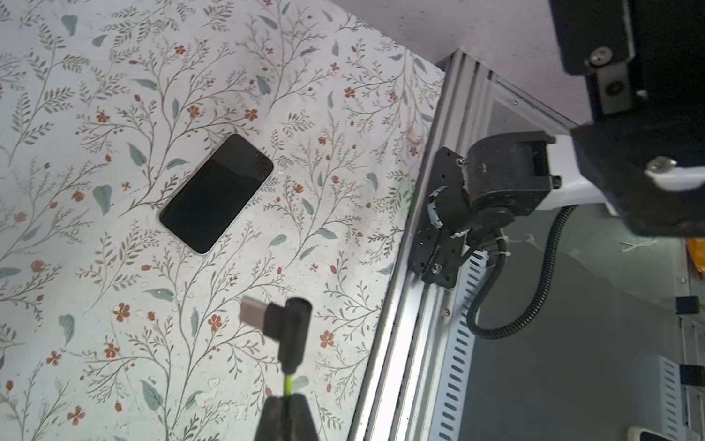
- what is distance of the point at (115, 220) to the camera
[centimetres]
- 30cm.
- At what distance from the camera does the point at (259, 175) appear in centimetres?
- 38cm.
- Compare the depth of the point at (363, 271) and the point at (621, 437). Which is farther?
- The point at (621, 437).
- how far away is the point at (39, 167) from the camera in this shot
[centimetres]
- 28cm.
